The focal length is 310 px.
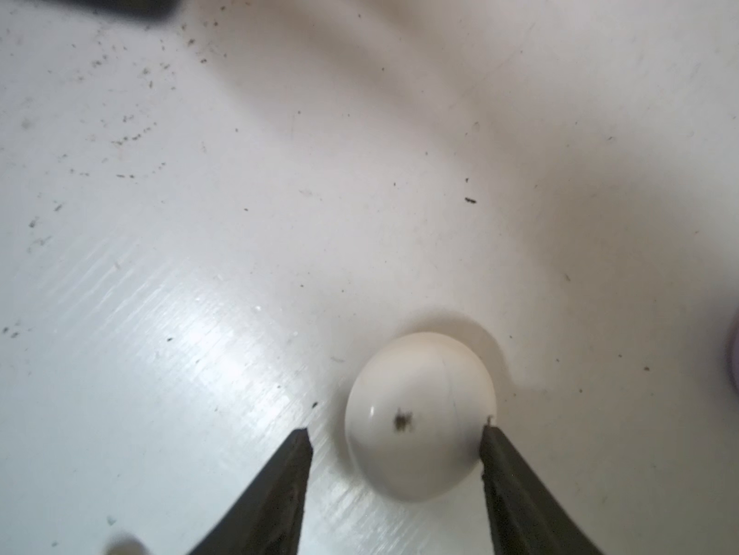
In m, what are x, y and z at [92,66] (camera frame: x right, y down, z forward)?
(-0.095, -0.068, 0.113)

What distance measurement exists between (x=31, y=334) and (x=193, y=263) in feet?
0.18

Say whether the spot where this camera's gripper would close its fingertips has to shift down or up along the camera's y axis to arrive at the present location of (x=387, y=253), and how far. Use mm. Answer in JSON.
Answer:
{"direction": "up", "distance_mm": 57}

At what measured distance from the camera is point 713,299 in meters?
0.12

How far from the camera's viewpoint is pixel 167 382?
0.366 ft

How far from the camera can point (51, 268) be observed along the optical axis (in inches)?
4.37

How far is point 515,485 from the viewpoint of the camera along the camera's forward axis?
0.07m

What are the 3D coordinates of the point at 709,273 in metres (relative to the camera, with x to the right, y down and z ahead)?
(0.142, -0.002, 0.120)

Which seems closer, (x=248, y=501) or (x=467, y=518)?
(x=248, y=501)

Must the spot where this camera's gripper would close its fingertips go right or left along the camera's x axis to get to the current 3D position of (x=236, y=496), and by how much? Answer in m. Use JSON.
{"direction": "left", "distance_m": 0.053}

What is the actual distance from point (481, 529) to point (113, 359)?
142 millimetres

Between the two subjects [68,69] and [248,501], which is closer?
[248,501]

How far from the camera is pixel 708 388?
0.12 meters

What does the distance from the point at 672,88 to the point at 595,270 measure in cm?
8.2

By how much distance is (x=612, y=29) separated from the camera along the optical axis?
121mm

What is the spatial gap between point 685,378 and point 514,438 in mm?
76

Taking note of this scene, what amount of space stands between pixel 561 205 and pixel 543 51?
0.06 m

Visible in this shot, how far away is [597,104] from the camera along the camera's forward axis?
4.73 inches

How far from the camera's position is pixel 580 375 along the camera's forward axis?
11.8 centimetres

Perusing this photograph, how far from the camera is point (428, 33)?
0.12m

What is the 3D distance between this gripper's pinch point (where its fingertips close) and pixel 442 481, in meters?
0.02

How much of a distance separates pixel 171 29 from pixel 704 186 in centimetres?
21.7

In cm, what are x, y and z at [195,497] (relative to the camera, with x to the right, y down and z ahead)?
(-5.9, 7.0, 11.2)

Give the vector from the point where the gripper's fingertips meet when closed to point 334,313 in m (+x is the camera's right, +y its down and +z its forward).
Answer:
(-0.019, -0.037, 0.018)
